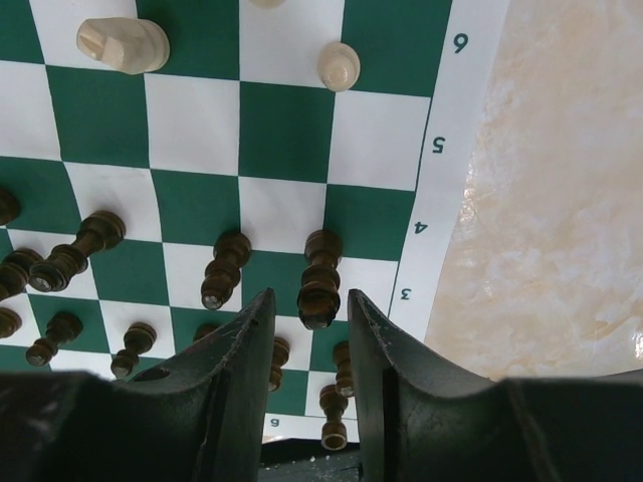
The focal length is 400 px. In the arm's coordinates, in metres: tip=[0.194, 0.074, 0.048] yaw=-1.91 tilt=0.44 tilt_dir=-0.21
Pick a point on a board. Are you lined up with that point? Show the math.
Board: at (228, 140)
Where the gripper would land: (311, 297)
Offset right in the image ≈ -0.036 m
Offset up in the image ≈ 0.052 m
Image right, in the arm's axes = (cos(yaw), sin(yaw)) = (cos(-1.91), sin(-1.91)) = (-0.333, -0.943)
Image up, in the arm's axes = (-sin(yaw), cos(yaw)) = (0.943, -0.333)
Move = offset right * image right + offset up * image up = -0.036 * (-0.333, -0.943) + 0.052 * (0.943, -0.333) = (0.061, 0.017) m
Goal = tip + move = (0.194, 0.074) + (0.061, 0.017) = (0.255, 0.091) m
Length of the move = sqrt(0.061^2 + 0.017^2) = 0.063 m
Lined up (within 0.02 m)? 0.063 >= 0.02, so no
